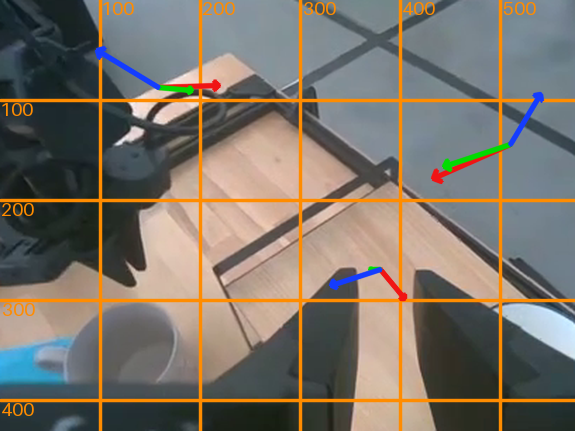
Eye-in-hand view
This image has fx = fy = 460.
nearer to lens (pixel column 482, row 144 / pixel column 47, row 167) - Pixel column 47, row 167.
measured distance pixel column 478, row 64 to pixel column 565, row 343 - 7.3 feet.
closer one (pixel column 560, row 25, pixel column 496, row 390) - Pixel column 496, row 390.
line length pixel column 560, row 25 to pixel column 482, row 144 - 3.5 feet.
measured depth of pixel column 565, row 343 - 0.8 feet.
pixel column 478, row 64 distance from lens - 7.1 feet.
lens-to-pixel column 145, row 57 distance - 8.3 feet.
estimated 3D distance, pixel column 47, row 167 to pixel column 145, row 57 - 7.7 feet.
